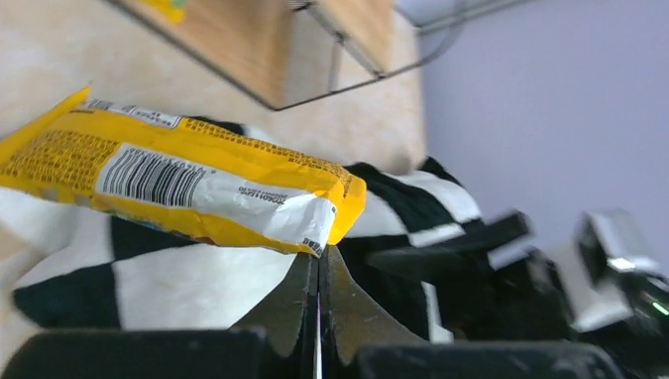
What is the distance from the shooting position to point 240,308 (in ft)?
0.949

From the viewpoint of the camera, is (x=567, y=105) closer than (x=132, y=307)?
No

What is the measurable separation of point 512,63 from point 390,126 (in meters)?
0.327

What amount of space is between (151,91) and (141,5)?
8.0cm

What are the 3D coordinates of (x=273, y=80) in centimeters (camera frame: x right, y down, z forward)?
(-7.8, -13.7, 53.6)

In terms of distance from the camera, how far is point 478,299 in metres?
0.336

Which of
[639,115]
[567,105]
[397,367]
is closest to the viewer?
[397,367]

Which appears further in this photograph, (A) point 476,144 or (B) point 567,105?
(A) point 476,144

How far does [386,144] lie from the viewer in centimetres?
80.2

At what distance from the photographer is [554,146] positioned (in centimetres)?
86.4

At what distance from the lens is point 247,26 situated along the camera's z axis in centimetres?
50.5

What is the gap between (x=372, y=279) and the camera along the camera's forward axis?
38.0 centimetres

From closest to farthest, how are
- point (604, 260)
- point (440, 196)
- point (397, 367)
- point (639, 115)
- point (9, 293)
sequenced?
point (397, 367) < point (604, 260) < point (9, 293) < point (440, 196) < point (639, 115)

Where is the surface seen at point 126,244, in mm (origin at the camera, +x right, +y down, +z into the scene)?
(-142, 37, 286)

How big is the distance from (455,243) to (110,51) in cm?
34.4

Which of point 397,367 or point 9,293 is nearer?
point 397,367

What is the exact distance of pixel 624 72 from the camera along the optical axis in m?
0.803

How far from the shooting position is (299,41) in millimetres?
567

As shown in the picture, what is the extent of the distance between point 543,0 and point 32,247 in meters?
0.978

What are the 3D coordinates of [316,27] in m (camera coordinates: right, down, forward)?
(-0.023, -0.205, 0.538)

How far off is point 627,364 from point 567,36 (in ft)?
3.253

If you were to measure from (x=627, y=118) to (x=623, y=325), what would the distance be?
24.91 inches

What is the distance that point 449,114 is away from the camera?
993 millimetres
